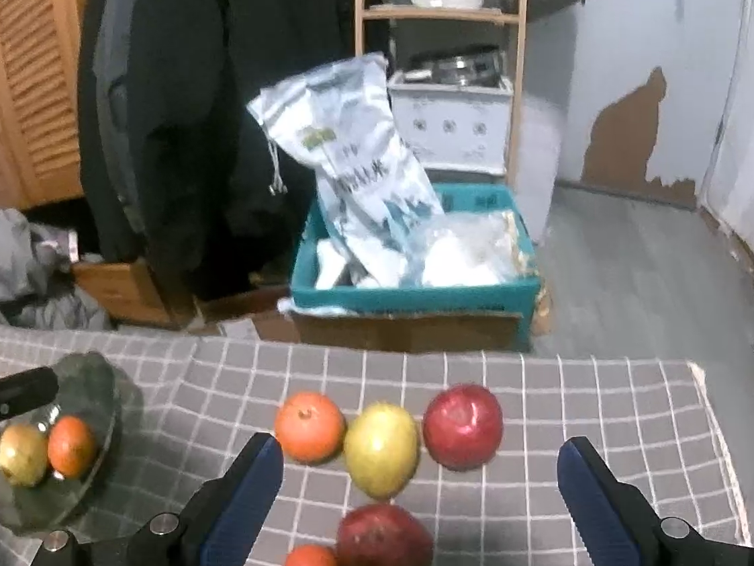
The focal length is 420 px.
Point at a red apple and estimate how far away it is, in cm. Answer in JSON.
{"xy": [464, 419], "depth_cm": 33.2}
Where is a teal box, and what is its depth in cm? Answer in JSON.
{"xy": [516, 297], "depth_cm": 56.1}
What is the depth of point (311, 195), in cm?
66.8
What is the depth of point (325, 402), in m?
0.353
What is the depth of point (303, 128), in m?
0.492
